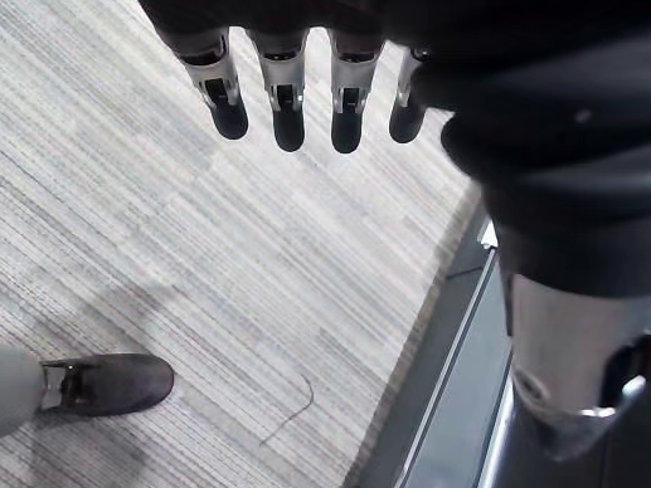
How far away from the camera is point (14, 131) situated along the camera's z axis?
0.514 meters

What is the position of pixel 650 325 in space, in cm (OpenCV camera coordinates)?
(5.6, 1.4, 6.5)

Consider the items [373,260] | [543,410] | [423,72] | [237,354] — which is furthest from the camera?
[373,260]

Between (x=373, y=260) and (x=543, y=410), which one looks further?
(x=373, y=260)

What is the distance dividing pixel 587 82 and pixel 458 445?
53.5 centimetres

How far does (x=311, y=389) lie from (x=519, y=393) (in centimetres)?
51.2

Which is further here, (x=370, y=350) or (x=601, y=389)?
(x=370, y=350)

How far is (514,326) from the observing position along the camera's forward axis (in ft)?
0.266

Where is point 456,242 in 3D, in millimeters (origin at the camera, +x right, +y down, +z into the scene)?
(270, -5, 785)

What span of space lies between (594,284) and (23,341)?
1.844ft

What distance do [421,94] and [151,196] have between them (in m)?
0.562

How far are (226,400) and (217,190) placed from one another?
1.006 feet

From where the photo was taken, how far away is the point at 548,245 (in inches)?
2.49

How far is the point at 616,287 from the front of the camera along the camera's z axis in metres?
0.061

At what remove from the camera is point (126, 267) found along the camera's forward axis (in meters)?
0.519

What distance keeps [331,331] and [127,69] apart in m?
0.521

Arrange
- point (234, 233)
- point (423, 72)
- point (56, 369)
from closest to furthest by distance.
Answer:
point (423, 72) → point (56, 369) → point (234, 233)

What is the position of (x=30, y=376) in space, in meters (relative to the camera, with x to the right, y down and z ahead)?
(-0.247, 0.111, 0.329)

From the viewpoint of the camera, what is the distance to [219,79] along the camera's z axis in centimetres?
13.5

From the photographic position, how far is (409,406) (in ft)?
1.772

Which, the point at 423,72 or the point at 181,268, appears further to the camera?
the point at 181,268

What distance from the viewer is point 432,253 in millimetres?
750

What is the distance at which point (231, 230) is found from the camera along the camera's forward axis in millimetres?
593
